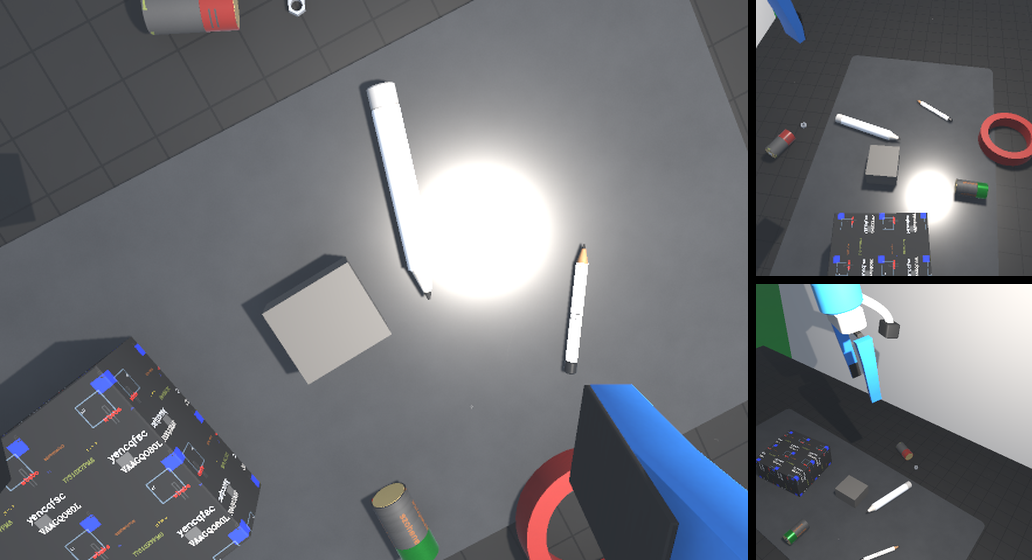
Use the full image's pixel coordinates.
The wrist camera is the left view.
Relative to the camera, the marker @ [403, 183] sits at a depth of 37.0 centimeters.
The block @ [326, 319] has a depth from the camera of 36.5 centimeters.
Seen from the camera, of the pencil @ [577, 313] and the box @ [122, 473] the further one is the pencil.
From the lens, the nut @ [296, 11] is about 36.3 centimeters away.
